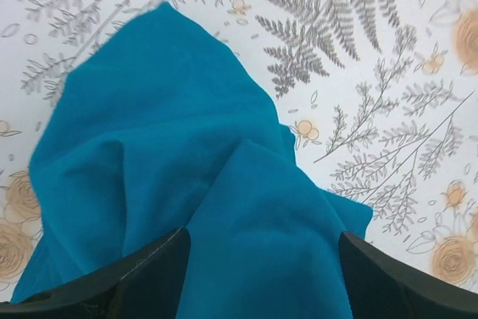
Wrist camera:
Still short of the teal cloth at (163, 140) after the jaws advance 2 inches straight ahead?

no

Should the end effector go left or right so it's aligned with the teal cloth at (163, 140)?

Easy: left.

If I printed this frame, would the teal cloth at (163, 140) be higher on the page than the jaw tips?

Yes.

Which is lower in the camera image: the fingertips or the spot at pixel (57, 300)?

In the camera image, the spot at pixel (57, 300) appears lower than the fingertips.

